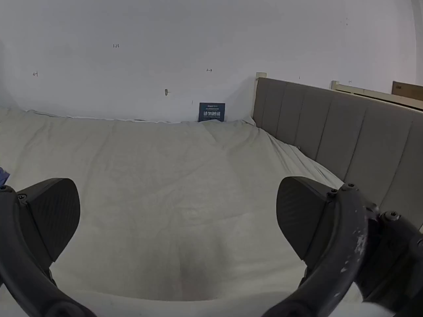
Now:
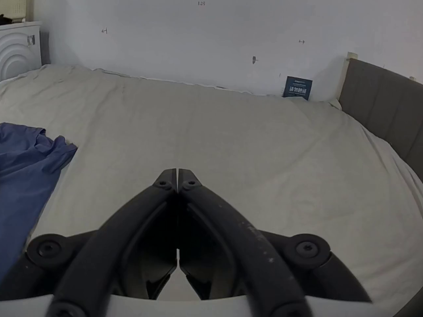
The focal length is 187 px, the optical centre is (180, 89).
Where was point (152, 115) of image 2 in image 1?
[70, 148]
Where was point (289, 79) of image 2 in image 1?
[201, 104]
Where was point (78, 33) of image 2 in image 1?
[12, 76]
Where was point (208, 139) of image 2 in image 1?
[112, 164]
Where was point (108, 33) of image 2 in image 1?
[38, 75]
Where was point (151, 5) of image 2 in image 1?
[72, 50]
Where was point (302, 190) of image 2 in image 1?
[188, 198]
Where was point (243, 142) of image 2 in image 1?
[142, 164]
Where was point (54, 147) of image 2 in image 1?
out of view
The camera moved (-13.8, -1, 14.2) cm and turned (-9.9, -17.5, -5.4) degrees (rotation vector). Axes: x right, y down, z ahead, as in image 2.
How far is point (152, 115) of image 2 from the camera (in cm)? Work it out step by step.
In image 1: (70, 148)
Lens distortion: too large to triangulate
Depth ≈ 61.5 cm
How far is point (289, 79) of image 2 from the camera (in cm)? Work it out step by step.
In image 1: (201, 104)
Lens distortion: too large to triangulate
Depth ≈ 94.4 cm
